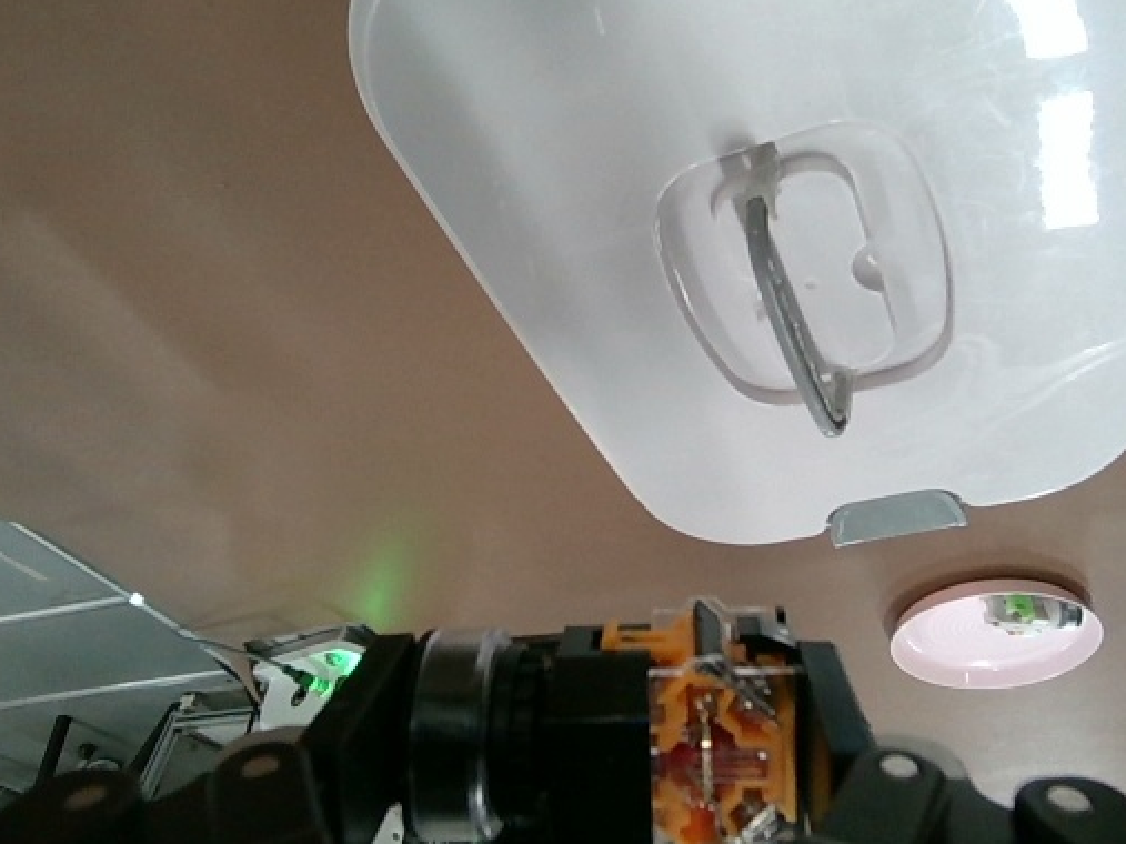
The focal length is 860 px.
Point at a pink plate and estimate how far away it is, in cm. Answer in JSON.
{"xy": [989, 634], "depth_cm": 76.9}
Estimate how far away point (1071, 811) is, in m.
0.101
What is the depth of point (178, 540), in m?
0.760
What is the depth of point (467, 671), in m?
0.138
